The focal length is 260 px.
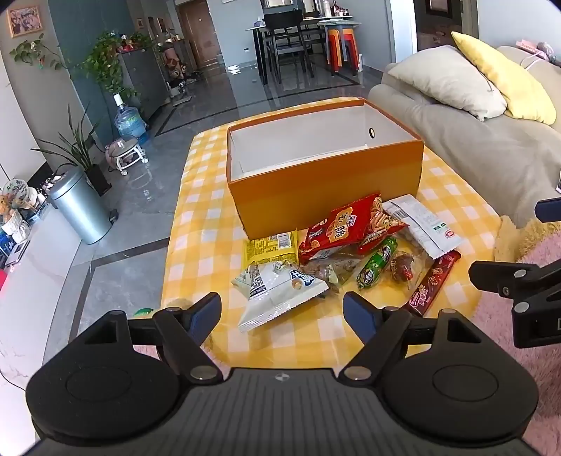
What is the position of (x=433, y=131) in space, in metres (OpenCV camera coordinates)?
(0.462, -0.317, 0.660)

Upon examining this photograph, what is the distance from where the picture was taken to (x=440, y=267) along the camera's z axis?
0.27 meters

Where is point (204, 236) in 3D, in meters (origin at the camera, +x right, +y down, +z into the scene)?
(-0.134, 0.004, 0.435)

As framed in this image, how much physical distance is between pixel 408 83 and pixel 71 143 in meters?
2.10

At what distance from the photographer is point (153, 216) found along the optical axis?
4.090ft

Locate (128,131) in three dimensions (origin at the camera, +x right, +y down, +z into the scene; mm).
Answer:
(-1440, -963, 2000)

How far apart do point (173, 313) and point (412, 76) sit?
3.223 feet

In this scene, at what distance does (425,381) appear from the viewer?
0.169 feet

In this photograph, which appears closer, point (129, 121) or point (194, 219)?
point (194, 219)

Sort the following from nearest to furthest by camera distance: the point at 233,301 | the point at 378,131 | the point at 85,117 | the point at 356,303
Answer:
the point at 356,303 → the point at 233,301 → the point at 378,131 → the point at 85,117

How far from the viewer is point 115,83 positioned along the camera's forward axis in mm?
1920

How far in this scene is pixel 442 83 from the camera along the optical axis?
633 mm

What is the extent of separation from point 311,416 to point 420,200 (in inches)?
17.16

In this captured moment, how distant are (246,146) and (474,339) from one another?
51.3 cm

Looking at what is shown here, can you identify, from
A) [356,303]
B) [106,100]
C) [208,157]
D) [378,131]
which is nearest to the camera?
[356,303]

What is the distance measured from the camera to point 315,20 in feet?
7.28

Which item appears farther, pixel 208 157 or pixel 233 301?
pixel 208 157

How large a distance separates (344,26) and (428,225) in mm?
2838

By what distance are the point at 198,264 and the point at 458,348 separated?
0.39m

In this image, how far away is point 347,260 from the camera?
11.66 inches

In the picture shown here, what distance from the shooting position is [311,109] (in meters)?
0.48

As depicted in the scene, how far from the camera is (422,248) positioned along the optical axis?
295 mm

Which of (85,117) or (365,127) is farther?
(85,117)
